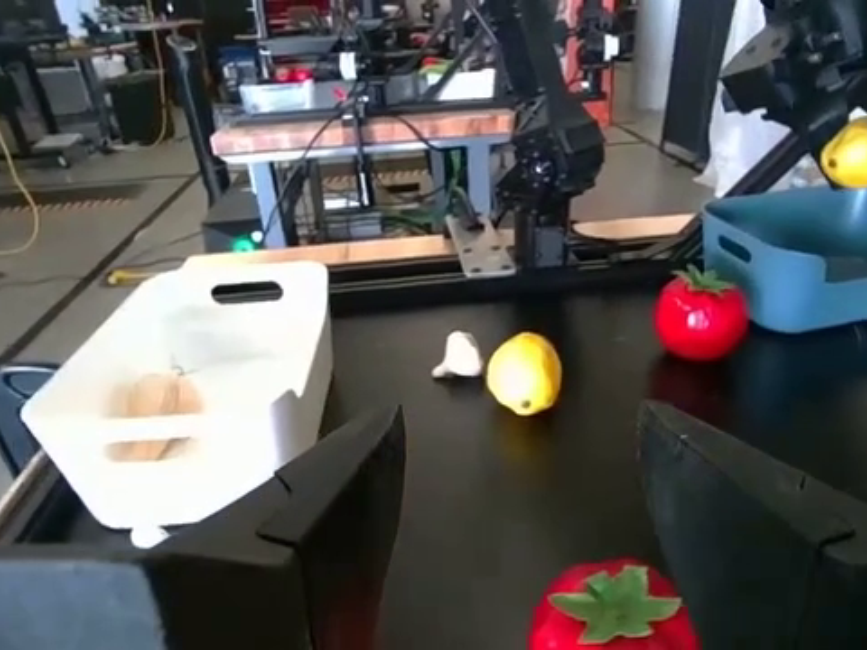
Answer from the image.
how far forward must the claw go to be level with the white basket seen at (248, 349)
Give it in mm. 349 millimeters
How far is the lemon seen at (526, 371) from my fingertips? Give it in mm. 288 millimeters
hmm, the white basket... left of my hand or right? left
How far does the arm still need to advance before the fingertips are even with the red tomato seen at (701, 309)? Give it in mm. 318 millimeters
Side offset from my fingertips to the red tomato seen at (701, 309)? Give it in mm. 157 millimeters to the right
